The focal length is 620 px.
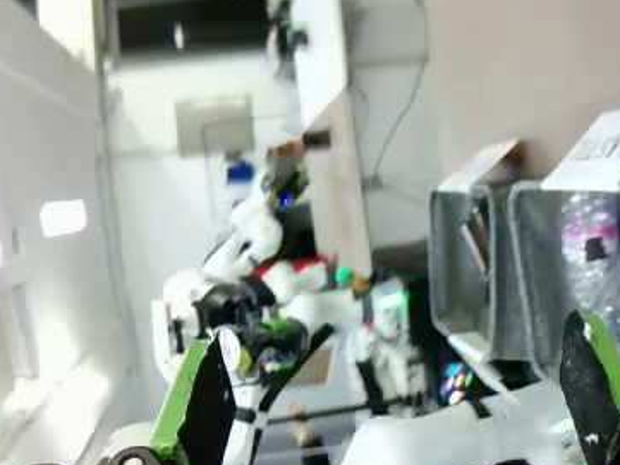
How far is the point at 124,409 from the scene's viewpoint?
15.920 feet

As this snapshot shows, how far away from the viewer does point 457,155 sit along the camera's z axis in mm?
1046

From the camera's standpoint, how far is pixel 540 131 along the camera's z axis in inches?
29.29

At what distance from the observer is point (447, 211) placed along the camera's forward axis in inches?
36.60

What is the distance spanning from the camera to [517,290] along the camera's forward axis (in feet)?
2.317

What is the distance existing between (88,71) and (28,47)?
165.5cm

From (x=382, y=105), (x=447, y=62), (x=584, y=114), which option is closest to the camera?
(x=584, y=114)

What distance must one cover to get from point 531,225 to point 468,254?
295mm

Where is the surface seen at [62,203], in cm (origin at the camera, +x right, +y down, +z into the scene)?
(-181.8, -19.5, 434.5)

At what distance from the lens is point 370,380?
215.2cm

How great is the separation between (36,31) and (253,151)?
8.005 ft

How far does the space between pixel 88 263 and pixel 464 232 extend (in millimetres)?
4279

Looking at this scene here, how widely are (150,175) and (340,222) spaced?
158.41 inches

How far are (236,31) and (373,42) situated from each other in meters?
3.497

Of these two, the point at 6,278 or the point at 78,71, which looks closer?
the point at 6,278

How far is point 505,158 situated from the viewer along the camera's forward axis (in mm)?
843

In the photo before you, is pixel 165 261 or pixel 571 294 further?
pixel 165 261

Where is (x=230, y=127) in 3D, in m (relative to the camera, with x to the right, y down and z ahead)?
(-0.771, -1.002, 5.944)

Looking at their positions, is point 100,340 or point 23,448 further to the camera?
point 100,340

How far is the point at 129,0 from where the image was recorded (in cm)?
586.9

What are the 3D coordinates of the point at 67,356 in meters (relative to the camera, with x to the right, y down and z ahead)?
(-1.585, 0.811, 3.826)

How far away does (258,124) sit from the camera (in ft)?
19.526

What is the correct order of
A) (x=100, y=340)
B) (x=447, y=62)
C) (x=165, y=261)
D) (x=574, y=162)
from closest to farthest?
(x=574, y=162) → (x=447, y=62) → (x=100, y=340) → (x=165, y=261)
